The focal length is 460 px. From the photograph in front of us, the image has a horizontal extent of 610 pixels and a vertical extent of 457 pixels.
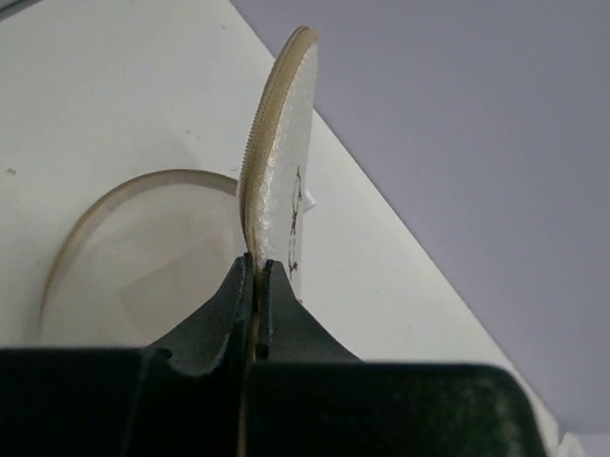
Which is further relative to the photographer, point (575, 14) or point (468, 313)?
point (468, 313)

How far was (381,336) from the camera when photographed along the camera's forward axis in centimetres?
61.0

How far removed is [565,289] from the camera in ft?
2.350

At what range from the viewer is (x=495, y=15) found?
1.587 ft

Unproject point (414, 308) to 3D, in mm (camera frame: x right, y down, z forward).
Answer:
(161, 118, 687)

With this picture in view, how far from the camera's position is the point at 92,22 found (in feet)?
1.360

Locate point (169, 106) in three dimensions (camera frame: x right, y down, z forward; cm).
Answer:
(-13.8, -12.4, 45.4)

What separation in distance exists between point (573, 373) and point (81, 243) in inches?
33.93

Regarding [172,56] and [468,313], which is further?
[468,313]

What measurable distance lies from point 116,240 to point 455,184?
46.5 centimetres

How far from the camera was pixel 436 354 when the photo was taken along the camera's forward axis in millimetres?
694

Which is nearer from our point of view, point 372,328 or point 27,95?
point 27,95

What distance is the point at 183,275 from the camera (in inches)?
16.04

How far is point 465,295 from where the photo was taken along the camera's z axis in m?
0.797

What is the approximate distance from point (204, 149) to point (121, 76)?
0.350ft

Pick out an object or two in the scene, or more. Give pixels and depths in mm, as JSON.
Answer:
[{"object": "lid", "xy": [282, 153], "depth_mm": 146}]

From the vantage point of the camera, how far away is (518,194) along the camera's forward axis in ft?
2.058

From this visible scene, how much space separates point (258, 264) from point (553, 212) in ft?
1.979
